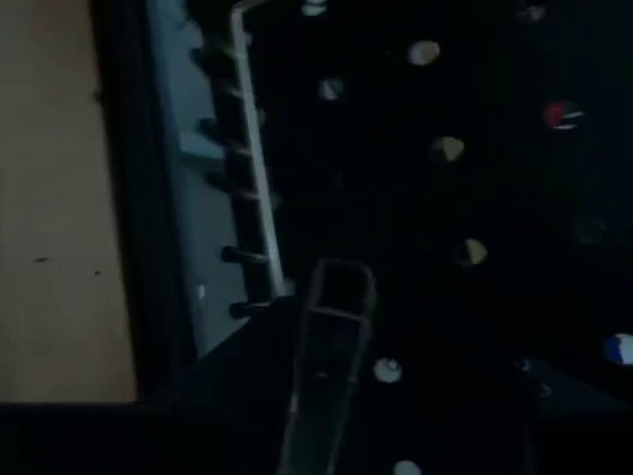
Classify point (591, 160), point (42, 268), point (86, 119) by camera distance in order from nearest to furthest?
point (591, 160)
point (42, 268)
point (86, 119)

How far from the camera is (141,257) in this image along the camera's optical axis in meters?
0.165

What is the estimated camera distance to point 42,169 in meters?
0.145

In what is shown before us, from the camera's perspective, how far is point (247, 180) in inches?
6.10

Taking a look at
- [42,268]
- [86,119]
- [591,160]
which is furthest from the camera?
[86,119]

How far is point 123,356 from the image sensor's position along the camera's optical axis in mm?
155

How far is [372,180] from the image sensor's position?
0.143 meters

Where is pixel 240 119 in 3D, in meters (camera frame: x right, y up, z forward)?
(-0.028, 0.043, 0.157)

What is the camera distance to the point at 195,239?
0.565ft

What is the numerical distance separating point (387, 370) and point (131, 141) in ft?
0.425

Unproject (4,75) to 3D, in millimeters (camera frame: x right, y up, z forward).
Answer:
(-104, 54, 141)

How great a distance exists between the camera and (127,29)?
0.175 m

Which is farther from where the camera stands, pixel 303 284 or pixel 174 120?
pixel 174 120

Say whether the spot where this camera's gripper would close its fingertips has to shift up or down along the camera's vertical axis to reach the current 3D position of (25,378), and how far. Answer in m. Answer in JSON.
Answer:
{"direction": "down", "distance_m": 0.023}

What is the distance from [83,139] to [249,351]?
128 mm

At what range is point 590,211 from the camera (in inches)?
4.62

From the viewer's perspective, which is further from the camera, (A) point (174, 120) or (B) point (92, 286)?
(A) point (174, 120)

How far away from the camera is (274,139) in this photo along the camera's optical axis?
15.8 cm

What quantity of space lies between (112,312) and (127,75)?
3.71 inches

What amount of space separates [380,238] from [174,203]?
84 millimetres

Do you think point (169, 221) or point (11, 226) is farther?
point (169, 221)

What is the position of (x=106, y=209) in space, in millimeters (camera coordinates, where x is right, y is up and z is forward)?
(-80, 11, 163)

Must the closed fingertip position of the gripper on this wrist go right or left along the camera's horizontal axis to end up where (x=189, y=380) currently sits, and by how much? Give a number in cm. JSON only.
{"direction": "left", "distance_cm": 2.8}

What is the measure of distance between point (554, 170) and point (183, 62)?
144 millimetres

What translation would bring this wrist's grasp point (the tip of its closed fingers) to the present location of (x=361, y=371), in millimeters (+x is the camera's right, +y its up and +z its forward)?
(6, -24, 31)

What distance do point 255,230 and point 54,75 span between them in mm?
94

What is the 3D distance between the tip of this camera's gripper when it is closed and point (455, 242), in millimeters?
44
